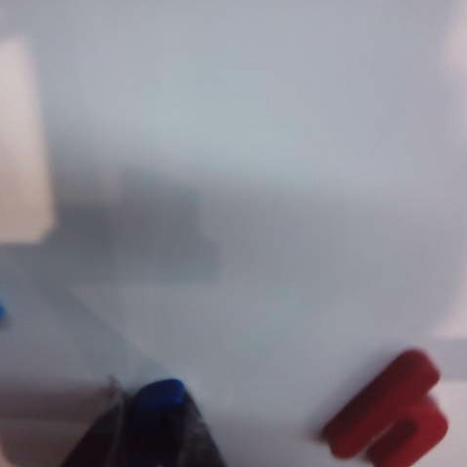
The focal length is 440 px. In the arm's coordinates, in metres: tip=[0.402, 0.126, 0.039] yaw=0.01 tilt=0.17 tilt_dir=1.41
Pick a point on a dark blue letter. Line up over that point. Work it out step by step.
Dark blue letter: at (160, 394)
Where the gripper would land: (152, 404)
Error right in the image ≈ 0.002 m
Error up in the image ≈ 0.004 m
Image right, in the arm's axes = (cos(yaw), sin(yaw)) = (cos(0.01), sin(0.01)) = (1.000, 0.010)
Image up, in the arm's axes = (-sin(yaw), cos(yaw)) = (-0.010, 1.000)
Move = error right × image right + error up × image up = 0.002 × (1.000, 0.010) + 0.004 × (-0.010, 1.000) = (0.002, 0.004) m
New position = tip + move = (0.402, 0.126) + (0.002, 0.004) = (0.404, 0.130) m
Length of the move = √(0.002² + 0.004²) = 0.004 m
Lined up to begin with (within 0.02 m)? 0.004 < 0.02, so yes
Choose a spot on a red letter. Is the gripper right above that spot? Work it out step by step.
Red letter: at (387, 413)
Where the gripper would land: (152, 404)
Error right in the image ≈ 0.051 m
Error up in the image ≈ -0.002 m
Image right, in the arm's axes = (cos(yaw), sin(yaw)) = (cos(0.01), sin(0.01)) = (1.000, 0.010)
Image up, in the arm's axes = (-sin(yaw), cos(yaw)) = (-0.010, 1.000)
Move = error right × image right + error up × image up = 0.051 × (1.000, 0.010) + (-0.002) × (-0.010, 1.000) = (0.051, -0.001) m
New position = tip + move = (0.402, 0.126) + (0.051, -0.001) = (0.453, 0.125) m
Length of the move = √(0.051² + (-0.001)²) = 0.051 m
Lined up (within 0.02 m)? 0.051 ≥ 0.02, so no
